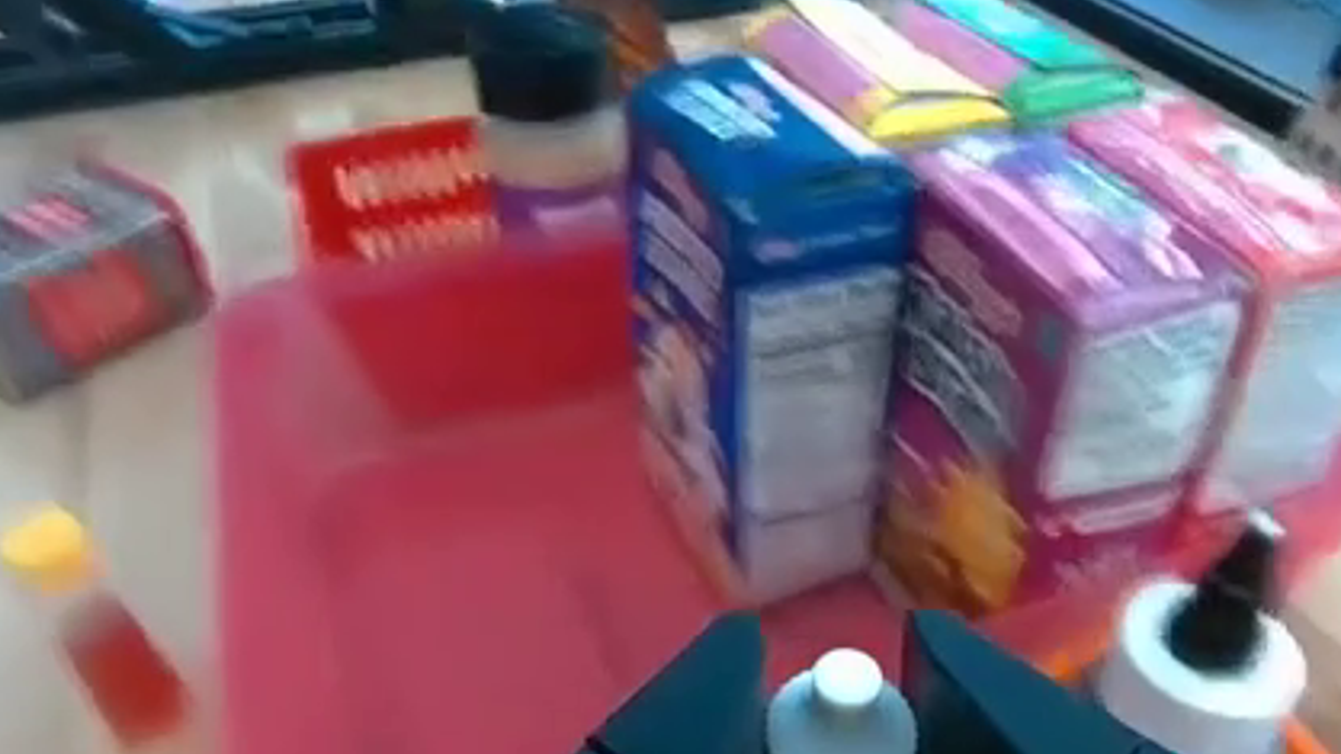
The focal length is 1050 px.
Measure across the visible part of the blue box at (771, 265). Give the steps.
Physical span ≈ 13.2 cm
Edge pixels: (771, 68), (771, 601)
Span in pixels = 601 − 68 = 533 px
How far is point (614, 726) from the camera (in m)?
0.078
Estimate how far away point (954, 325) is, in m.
0.221
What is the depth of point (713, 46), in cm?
60.9
